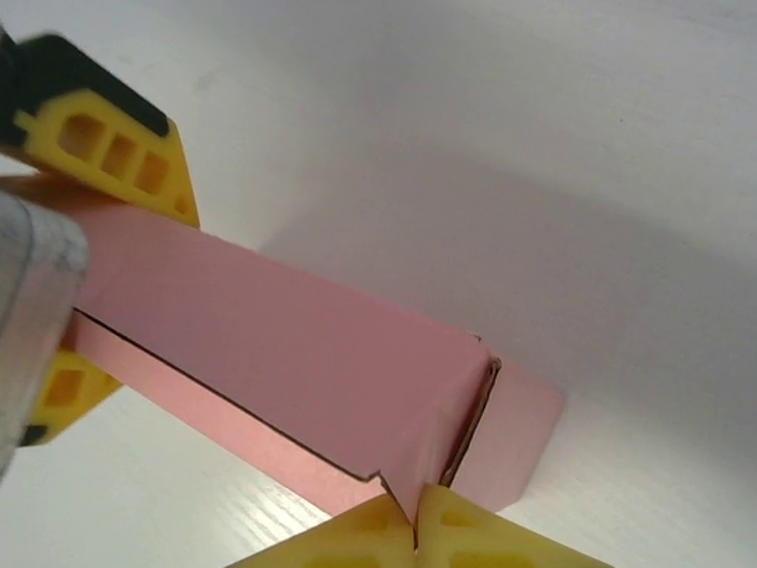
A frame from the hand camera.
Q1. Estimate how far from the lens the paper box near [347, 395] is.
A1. 9 centimetres.

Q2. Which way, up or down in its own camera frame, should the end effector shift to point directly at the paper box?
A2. Up.

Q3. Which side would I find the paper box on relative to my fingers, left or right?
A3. Left.

